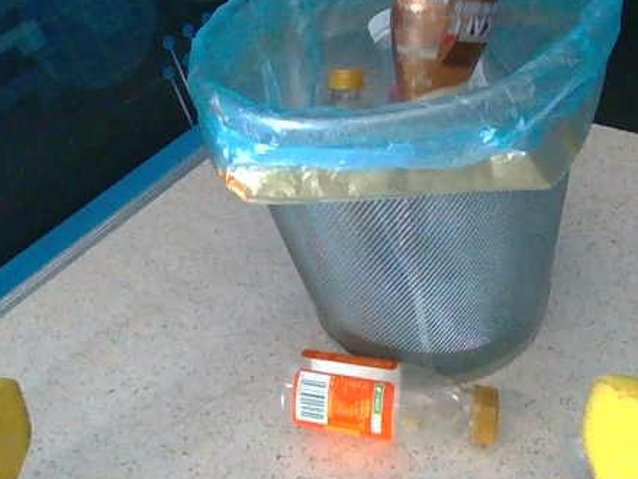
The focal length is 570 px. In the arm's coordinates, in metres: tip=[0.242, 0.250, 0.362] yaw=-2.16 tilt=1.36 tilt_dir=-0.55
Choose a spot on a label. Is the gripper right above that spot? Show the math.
Label: at (329, 401)
Spot straight below the gripper: below the image
Offset right in the image ~ -0.044 m
Offset up in the image ~ 0.181 m
Image right, in the arm's axes = (cos(yaw), sin(yaw)) = (cos(-2.16), sin(-2.16)) = (-0.556, -0.831)
Image up, in the arm's axes = (-sin(yaw), cos(yaw)) = (0.831, -0.556)
Move = offset right * image right + offset up * image up = -0.044 * (-0.556, -0.831) + 0.181 * (0.831, -0.556) = (0.175, -0.064) m
Target = tip + move = (0.242, 0.250) + (0.175, -0.064) = (0.417, 0.186) m
Distance to move = sqrt(0.175**2 + (-0.064)**2) = 0.186 m
Lined up (within 0.02 m)? 0.186 >= 0.02, so no
